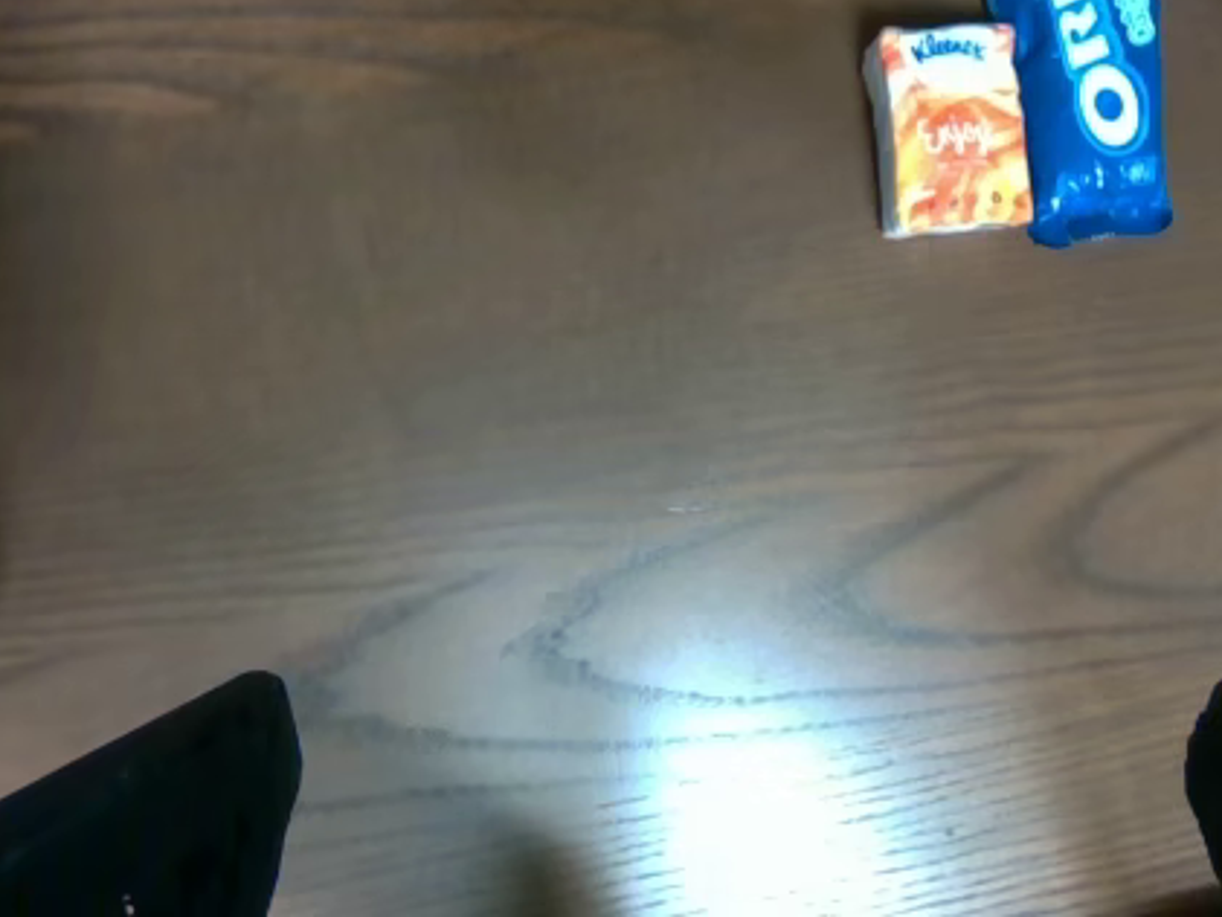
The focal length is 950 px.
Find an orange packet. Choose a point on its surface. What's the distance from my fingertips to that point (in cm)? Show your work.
Where the fingertips would meet: pixel (728, 731), depth ≈ 9.5 cm
Orange packet: pixel (941, 71), depth ≈ 33.5 cm
Forward = object depth − fingertip depth = 33.5 − 9.5 = 24.0 cm
Right of the fingertips ≈ 7.4 cm
Down from the fingertips ≈ -15.0 cm
Straight-line distance = √(forward² + right² + down²) = √(24.0² + 7.4² + (-15.0)²) = 29.3 cm
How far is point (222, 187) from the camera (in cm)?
33.5
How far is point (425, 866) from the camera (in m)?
0.356
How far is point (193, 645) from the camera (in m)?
0.341
